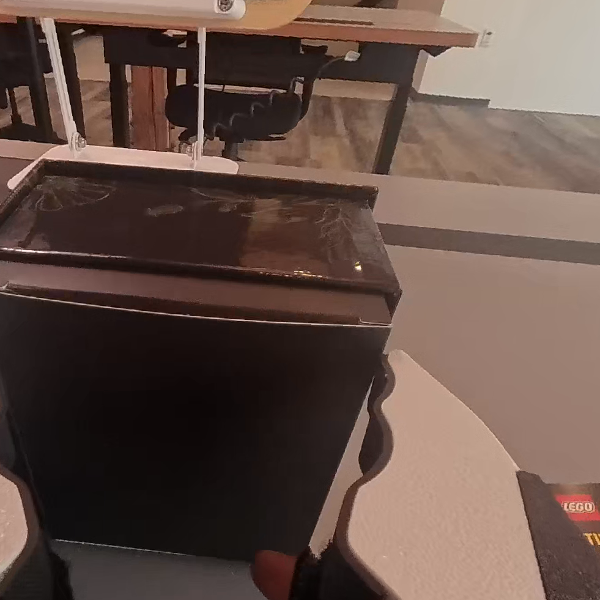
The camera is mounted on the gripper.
Quick one: depth of the grey counter @ x=561, y=359? 360 millimeters
In three-dimensional space, how far apart are the point at x=331, y=589 and the grey counter @ x=561, y=359? 327 millimeters
Along the viewing direction, how far away is the point at x=241, y=255? 132 millimeters
How far back is the point at x=216, y=519 relative to the point at x=331, y=589, as seen by the camera? 91 millimeters
How far is the point at x=230, y=65 from where the picture was taken? 1724 millimeters
Which one is deeper in the image, the point at x=147, y=588 or the point at x=130, y=34? the point at x=130, y=34
